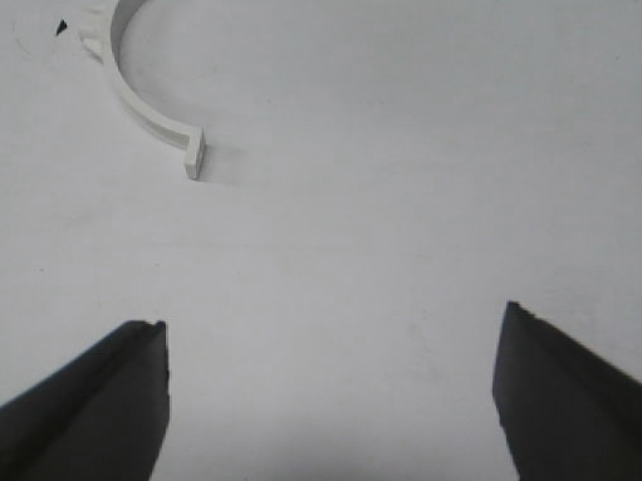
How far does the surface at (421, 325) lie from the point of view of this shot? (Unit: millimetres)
308 millimetres
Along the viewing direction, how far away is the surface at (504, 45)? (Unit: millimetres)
359 millimetres
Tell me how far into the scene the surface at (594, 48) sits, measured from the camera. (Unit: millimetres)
364 millimetres
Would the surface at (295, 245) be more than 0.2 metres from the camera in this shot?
Yes
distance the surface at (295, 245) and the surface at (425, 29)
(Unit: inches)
6.0 inches
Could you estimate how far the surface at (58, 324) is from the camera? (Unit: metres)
0.293 metres
